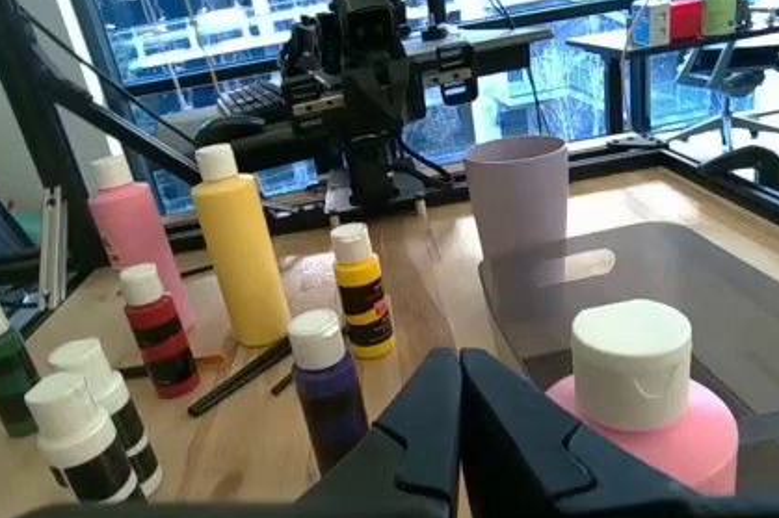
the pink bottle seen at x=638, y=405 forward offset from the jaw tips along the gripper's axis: 19 millimetres
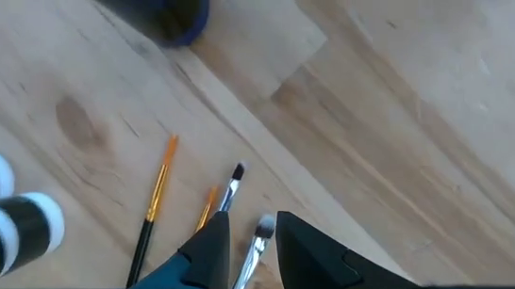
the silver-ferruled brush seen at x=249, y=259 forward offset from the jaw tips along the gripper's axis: 22 millimetres
